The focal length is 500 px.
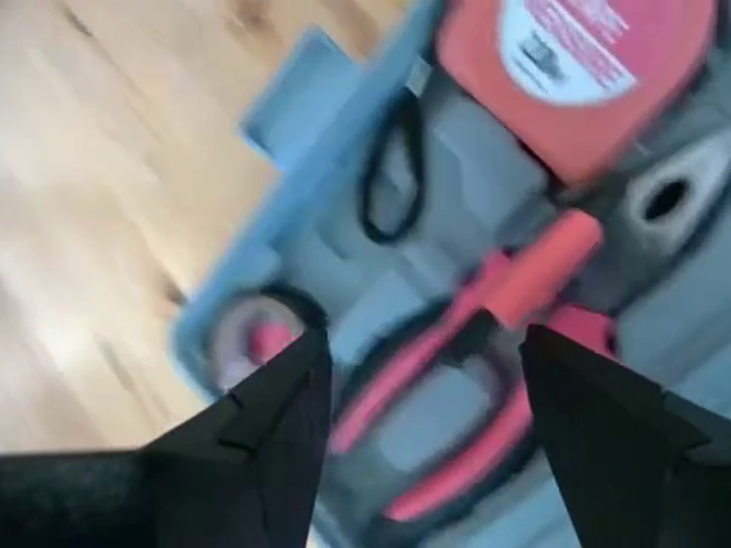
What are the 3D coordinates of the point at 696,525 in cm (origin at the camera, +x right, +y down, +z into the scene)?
(3.8, 2.9, 5.5)

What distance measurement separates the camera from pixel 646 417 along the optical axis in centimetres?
6.7

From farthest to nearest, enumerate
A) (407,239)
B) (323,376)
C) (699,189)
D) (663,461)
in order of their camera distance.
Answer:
(407,239) > (699,189) > (323,376) > (663,461)

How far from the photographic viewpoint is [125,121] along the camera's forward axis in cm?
20.1

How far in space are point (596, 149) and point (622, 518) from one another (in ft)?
0.282

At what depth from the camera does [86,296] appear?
0.218 meters

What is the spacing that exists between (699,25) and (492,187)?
0.060m

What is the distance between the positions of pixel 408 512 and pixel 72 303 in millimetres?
171

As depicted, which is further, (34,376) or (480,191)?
(34,376)

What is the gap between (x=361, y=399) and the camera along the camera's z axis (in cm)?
15.4

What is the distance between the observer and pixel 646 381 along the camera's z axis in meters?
0.078

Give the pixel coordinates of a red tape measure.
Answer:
(588, 69)

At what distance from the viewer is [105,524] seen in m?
0.037

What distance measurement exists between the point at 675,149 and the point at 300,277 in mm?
115

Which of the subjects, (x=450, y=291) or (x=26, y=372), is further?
(x=26, y=372)

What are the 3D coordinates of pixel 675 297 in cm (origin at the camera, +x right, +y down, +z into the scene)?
(7.7, 0.6, 11.9)

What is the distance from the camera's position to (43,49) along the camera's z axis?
21.7 centimetres

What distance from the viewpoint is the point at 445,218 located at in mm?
146
